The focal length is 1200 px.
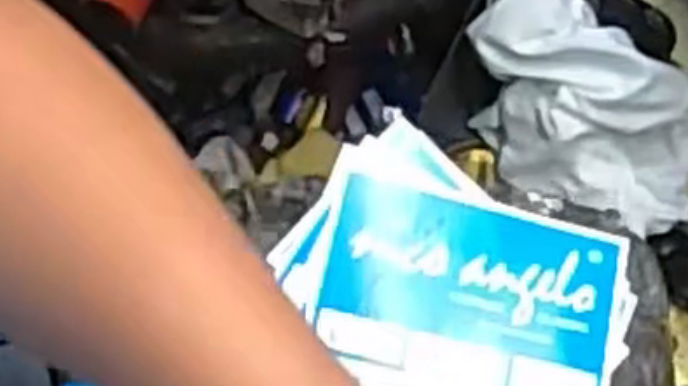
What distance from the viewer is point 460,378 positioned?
49.5 cm

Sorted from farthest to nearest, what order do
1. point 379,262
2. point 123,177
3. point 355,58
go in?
point 355,58 > point 379,262 > point 123,177

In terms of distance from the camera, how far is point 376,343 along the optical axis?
1.625 feet

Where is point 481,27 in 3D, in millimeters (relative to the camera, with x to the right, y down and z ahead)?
(99, -120, 862)

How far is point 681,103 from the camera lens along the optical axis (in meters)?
0.850

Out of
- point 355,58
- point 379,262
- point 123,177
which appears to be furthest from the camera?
point 355,58

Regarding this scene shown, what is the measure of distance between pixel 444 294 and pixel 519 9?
40.1 centimetres

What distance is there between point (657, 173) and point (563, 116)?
0.321 feet

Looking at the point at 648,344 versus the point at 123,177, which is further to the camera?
the point at 648,344

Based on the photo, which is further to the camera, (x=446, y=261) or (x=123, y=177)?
(x=446, y=261)

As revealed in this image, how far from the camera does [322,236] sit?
50.7 centimetres

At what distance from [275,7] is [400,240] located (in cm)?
32.1

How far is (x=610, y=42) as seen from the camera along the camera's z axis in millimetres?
836

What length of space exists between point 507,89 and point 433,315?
41.1cm

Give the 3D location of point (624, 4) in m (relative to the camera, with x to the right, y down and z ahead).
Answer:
(0.215, -0.145, 0.906)

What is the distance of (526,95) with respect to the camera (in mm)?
879

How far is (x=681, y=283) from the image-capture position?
91.7 cm

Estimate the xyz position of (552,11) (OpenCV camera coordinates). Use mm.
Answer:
(150, -131, 853)

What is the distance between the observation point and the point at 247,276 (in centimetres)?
36.8

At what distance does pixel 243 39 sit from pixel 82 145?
466 mm

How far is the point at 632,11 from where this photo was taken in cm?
90.7

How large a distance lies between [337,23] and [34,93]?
475mm
